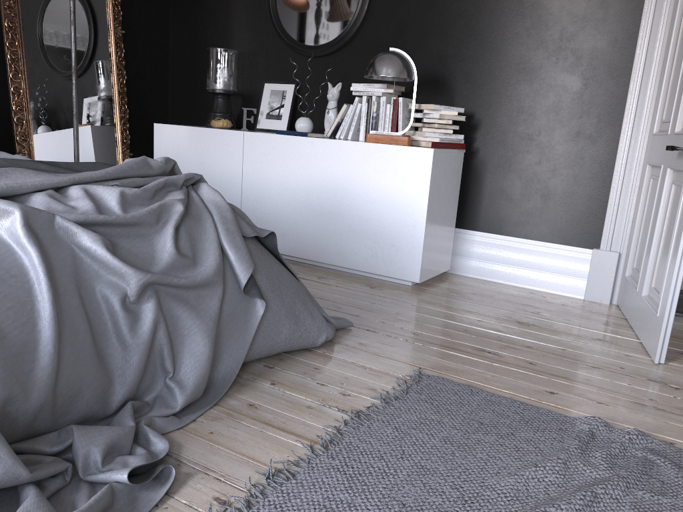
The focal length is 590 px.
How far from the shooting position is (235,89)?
4.88 metres

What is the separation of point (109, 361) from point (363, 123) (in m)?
2.78

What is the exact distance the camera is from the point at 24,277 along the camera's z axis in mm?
1657

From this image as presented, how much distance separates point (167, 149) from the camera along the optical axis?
468cm

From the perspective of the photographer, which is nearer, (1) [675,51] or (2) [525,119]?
(1) [675,51]

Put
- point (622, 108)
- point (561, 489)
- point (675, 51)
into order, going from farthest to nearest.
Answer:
point (622, 108)
point (675, 51)
point (561, 489)

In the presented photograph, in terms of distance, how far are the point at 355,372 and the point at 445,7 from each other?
281cm

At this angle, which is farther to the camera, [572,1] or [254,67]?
[254,67]

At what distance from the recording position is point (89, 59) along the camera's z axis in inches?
181

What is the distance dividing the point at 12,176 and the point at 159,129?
2770 millimetres

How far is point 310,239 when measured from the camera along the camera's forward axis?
4123 mm

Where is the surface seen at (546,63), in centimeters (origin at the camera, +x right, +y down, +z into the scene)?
(131, -130, 376)

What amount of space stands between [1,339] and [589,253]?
3.38 m

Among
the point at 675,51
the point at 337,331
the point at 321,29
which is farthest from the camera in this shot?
the point at 321,29

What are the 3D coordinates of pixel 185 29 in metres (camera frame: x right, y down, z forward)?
(-1.38, -2.12, 5.23)

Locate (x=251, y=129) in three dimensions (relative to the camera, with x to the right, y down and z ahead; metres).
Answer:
(-0.76, -1.18, 5.04)

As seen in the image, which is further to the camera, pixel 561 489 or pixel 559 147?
pixel 559 147

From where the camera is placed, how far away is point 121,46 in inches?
189

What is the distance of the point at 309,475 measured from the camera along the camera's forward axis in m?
1.67

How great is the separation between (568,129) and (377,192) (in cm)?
128

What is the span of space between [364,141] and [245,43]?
1.65m

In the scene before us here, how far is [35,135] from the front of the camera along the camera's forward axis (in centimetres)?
429

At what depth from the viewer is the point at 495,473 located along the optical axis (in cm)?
176
